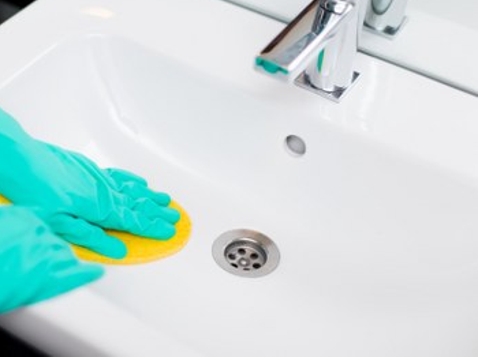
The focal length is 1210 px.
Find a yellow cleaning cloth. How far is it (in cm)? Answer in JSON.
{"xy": [133, 241], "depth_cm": 116.0}
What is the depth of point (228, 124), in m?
1.217
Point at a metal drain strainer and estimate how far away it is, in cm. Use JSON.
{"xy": [246, 252], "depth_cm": 119.3}
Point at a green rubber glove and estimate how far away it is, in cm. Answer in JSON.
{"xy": [38, 171], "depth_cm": 109.6}
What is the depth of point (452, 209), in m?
1.119
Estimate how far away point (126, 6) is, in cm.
128.7
